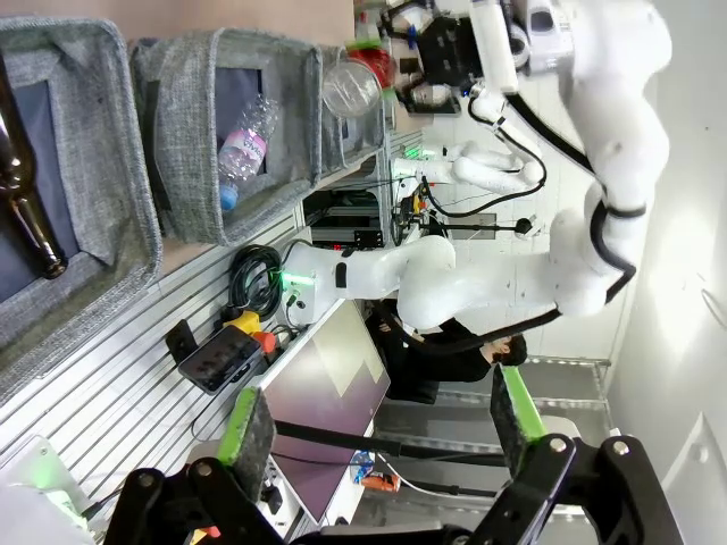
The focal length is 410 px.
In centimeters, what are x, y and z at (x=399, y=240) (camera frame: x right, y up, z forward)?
(17.5, 19.7, 209.2)

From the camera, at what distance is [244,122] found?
53.2 centimetres

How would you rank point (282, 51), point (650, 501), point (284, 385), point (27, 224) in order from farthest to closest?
point (284, 385) > point (282, 51) > point (27, 224) > point (650, 501)

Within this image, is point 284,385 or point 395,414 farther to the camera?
point 395,414

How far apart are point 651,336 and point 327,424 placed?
9.746 feet

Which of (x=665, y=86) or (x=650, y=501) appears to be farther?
(x=665, y=86)

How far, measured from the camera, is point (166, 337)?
0.608 m

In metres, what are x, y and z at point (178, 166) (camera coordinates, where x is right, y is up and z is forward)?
(-0.172, 0.104, 0.343)

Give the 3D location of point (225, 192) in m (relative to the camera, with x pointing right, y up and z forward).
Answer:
(-0.175, 0.108, 0.487)

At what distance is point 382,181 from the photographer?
1.867m

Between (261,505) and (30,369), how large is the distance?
2.131 ft

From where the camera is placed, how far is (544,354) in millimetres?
3791

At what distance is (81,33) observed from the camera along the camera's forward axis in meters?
0.220

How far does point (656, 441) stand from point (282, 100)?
3310 mm

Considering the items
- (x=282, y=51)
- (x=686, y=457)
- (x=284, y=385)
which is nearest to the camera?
(x=282, y=51)

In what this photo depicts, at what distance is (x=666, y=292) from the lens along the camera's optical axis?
2.529 meters

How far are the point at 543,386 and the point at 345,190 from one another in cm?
273.8

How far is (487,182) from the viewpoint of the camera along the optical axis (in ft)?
6.284

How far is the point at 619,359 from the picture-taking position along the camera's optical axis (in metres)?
3.365

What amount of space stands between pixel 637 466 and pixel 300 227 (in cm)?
100.6

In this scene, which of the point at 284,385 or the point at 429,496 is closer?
the point at 284,385

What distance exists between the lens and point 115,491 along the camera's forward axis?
471 mm

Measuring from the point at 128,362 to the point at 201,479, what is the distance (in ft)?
1.768
